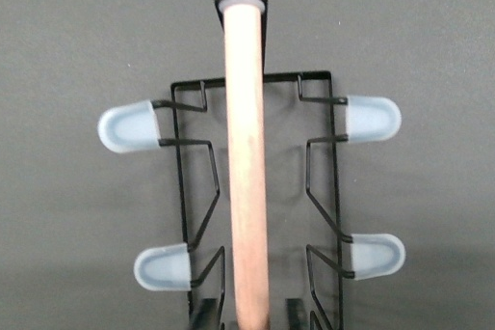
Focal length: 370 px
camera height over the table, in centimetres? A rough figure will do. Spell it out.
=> Thirty-two centimetres.
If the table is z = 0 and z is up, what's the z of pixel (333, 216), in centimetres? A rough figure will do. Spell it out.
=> Zero centimetres.
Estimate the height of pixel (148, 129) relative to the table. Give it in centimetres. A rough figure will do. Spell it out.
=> Fourteen centimetres.
